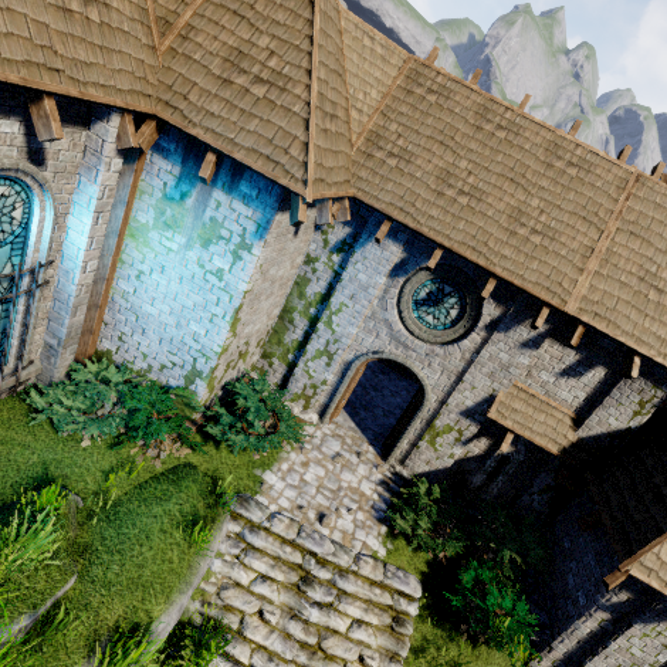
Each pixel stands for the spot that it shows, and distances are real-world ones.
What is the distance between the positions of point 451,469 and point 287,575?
5243 millimetres

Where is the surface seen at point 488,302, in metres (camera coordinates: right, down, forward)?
(3.61, -0.70, 10.41)

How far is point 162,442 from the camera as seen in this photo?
9634 millimetres

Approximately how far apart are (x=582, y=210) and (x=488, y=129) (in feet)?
9.23

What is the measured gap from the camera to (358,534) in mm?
10244

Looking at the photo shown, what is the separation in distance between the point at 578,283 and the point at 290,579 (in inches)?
341

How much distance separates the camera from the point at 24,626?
5.93 meters

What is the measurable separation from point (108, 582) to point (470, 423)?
8.33 meters

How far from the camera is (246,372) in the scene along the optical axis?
1186cm

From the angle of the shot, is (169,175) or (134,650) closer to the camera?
(134,650)

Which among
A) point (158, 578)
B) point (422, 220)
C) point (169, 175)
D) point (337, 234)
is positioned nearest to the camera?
point (158, 578)

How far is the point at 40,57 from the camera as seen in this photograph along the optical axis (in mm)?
5791

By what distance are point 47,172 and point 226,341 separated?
413cm

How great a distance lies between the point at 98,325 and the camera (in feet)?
32.9

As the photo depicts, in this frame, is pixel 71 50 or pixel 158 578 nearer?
pixel 71 50

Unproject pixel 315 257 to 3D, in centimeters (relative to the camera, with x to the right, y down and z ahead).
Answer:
(-42, -190, 1142)

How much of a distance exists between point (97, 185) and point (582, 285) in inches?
379

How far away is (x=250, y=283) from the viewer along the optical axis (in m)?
8.91

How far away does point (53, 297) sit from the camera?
8.67 meters

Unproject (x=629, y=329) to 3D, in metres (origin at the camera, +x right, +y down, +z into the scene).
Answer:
(6.32, -0.07, 9.52)

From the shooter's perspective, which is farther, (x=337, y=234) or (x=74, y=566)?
(x=337, y=234)

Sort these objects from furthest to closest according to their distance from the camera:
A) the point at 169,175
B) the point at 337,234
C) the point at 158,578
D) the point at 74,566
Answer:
the point at 337,234 > the point at 169,175 > the point at 158,578 > the point at 74,566

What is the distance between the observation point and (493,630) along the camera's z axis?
926cm
